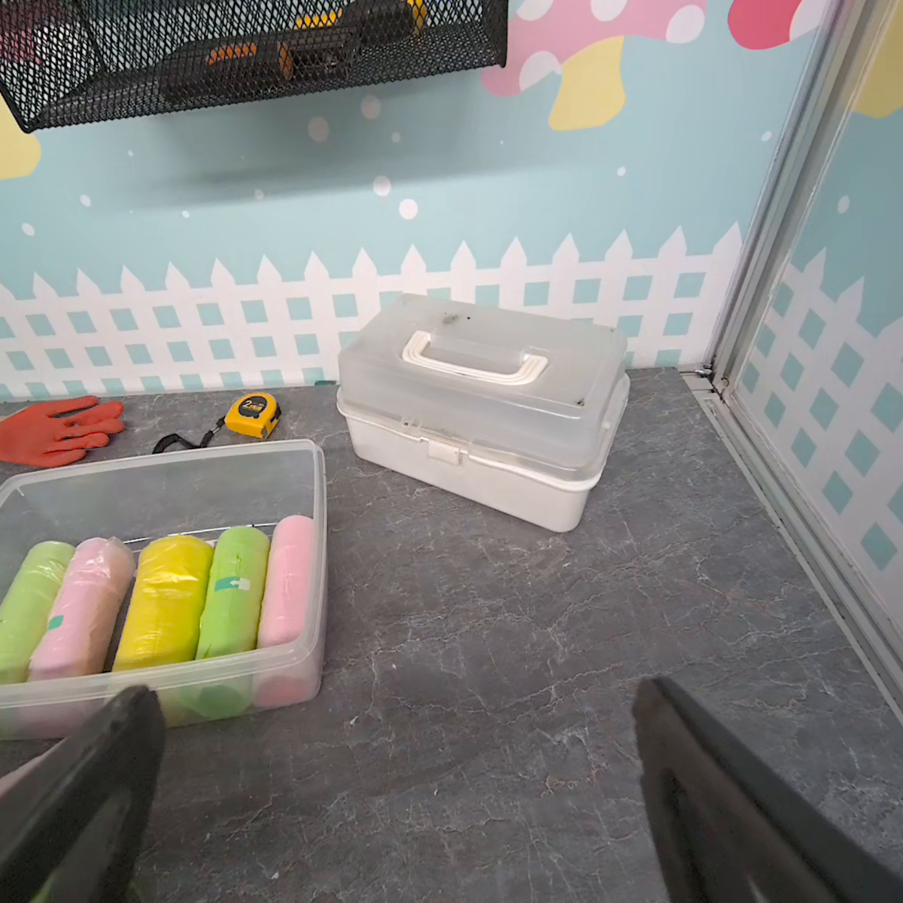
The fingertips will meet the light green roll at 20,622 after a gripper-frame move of 30 cm left, 22 cm down and 24 cm forward.
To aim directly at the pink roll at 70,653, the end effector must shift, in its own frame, down.
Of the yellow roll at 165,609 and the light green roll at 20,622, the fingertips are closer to the yellow roll.
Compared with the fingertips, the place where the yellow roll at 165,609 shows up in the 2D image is higher.
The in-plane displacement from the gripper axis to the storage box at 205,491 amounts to 19 cm left and 18 cm down.
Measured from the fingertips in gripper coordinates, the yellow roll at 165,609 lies 18 cm left, 21 cm down and 24 cm forward.
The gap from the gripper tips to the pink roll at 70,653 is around 40 cm.
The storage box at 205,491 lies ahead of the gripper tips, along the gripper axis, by 36 cm.
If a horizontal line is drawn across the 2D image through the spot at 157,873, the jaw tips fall above it.
